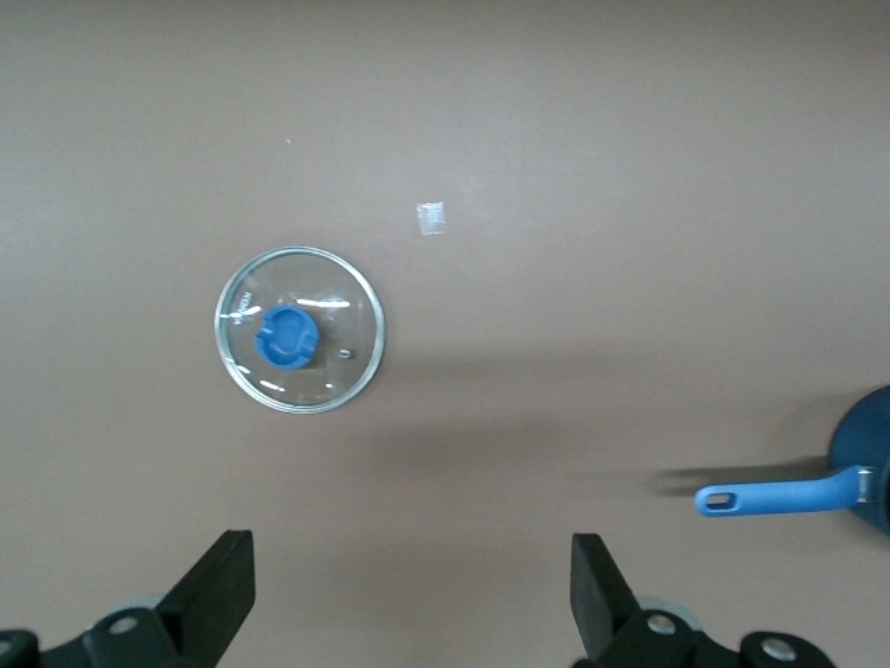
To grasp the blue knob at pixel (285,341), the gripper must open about 0.06 m.
